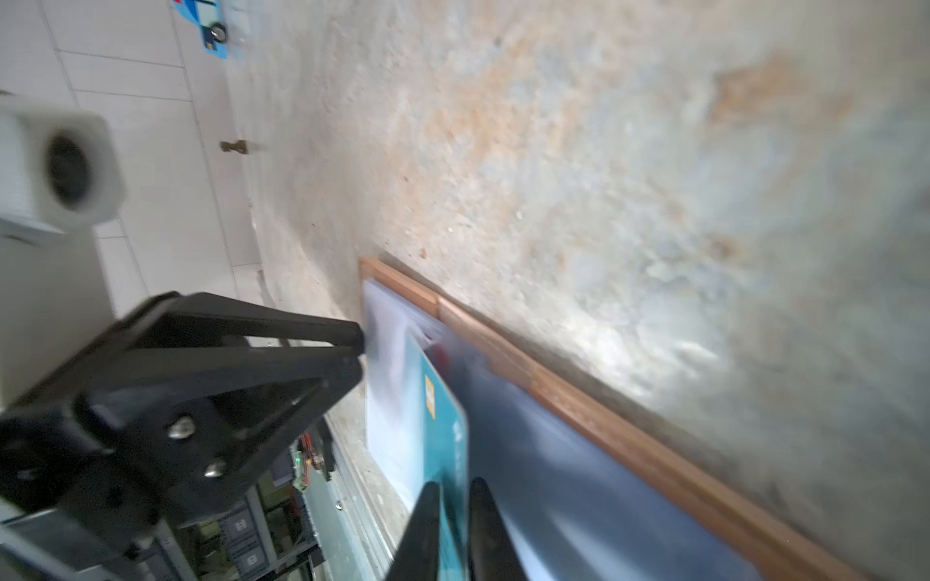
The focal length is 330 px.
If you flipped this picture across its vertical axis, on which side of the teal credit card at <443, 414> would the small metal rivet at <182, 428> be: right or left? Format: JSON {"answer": "right"}
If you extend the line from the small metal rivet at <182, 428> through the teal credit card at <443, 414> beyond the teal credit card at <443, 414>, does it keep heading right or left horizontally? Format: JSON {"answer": "right"}
